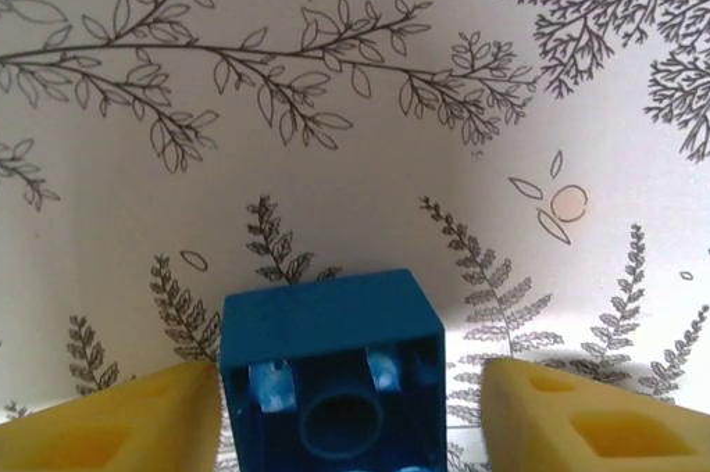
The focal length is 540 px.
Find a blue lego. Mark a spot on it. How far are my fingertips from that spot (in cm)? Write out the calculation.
Where the fingertips would meet: at (351, 383), depth ≈ 9.4 cm
Blue lego: at (325, 331), depth ≈ 8.0 cm
Forward = object depth - fingertip depth = 8.0 - 9.4 = -1.4 cm
Right of the fingertips ≈ -0.4 cm
Down from the fingertips ≈ -1.3 cm
Straight-line distance = √(forward² + right² + down²) = √((-1.4)² + (-0.4)² + (-1.3)²) = 2.0 cm
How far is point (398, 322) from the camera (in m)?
0.080
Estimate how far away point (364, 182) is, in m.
0.092
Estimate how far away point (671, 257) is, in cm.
10.7
